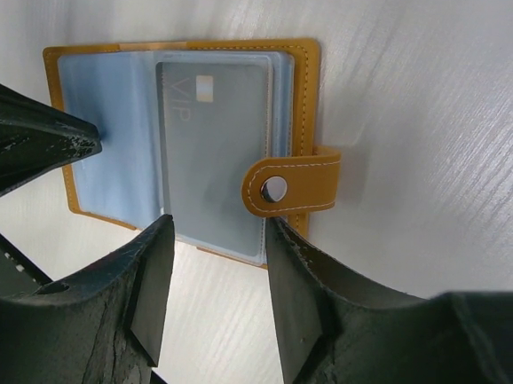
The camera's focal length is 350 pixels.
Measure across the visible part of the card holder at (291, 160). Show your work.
True size ≈ 9.8 cm
Edges: (189, 42), (197, 245)
Size in the image = √((197 - 189)² + (245 - 42)²) = 203 px
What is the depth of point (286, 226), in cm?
12.5
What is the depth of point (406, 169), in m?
0.13
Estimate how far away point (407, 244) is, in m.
0.14
